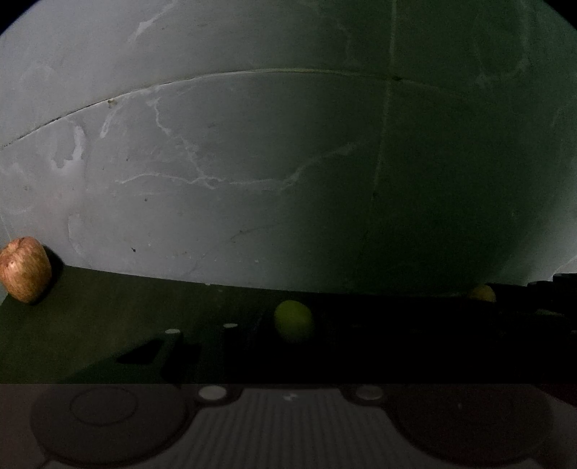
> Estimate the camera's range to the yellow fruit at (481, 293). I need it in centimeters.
Looks like 14.9 centimeters.
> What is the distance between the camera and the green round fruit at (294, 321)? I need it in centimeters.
Estimated at 14.1 centimeters.
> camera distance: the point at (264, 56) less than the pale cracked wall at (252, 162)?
yes
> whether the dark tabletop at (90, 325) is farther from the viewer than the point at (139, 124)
yes
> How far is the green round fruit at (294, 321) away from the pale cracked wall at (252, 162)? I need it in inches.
~3.4 inches
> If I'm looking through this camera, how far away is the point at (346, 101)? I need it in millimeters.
The camera is 107 millimeters from the point at (346, 101).
